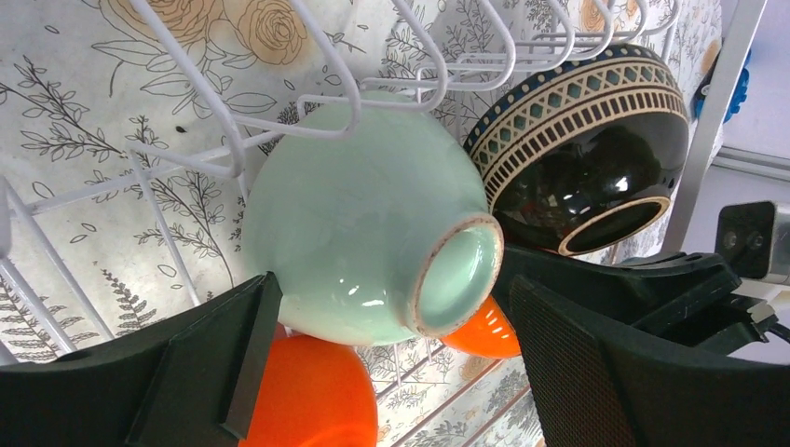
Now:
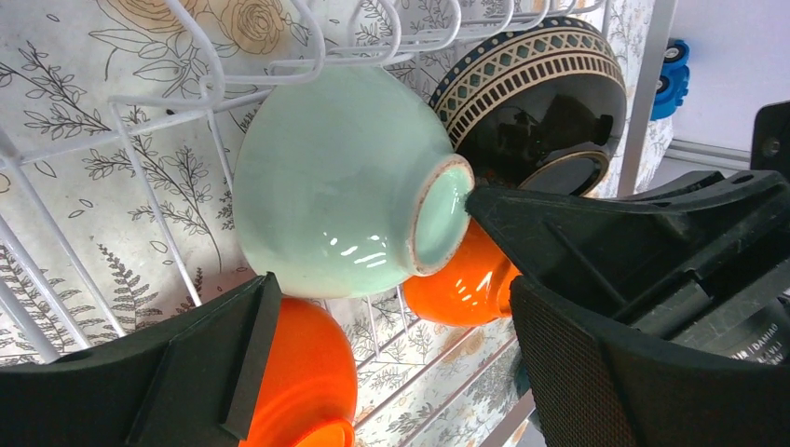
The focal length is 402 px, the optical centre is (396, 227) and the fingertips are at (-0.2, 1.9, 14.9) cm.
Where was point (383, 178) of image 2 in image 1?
[399, 225]
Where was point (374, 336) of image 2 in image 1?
[394, 357]
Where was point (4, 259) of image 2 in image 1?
[1, 287]
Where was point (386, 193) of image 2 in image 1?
[399, 240]
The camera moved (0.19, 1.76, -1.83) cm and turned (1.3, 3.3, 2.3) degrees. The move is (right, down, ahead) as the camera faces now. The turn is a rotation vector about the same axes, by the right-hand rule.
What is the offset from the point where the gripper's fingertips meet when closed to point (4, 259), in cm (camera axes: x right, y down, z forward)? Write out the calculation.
Same point in image 1: (1, 287)
Lens distortion: small
With the camera's turn undone = (1, 287) rotated by (-1.3, -3.3, -2.3) degrees = (-46, 318)
Disparity in y = 318 − 259 = 59 px
Pixels from centre = 318 − 227 = 91 px
Depth = (focal length × move down − pixels from centre × move ahead) / disparity = (402 × 1.76 − 91 × (-1.83)) / 59 = (707.52 − (-166.53)) / 59 = 874.05 / 59 = 14.8 cm
Right of the camera ≈ -14.6 cm
Down from the camera ≈ 1.2 cm
Offset = (right, down, depth) − fingertips = (-14.6, 1.2, 14.8) − (-0.2, 1.9, 14.9) = (-14.4, -0.7, -0.1) cm
Would closing now pinch that exact spot? no
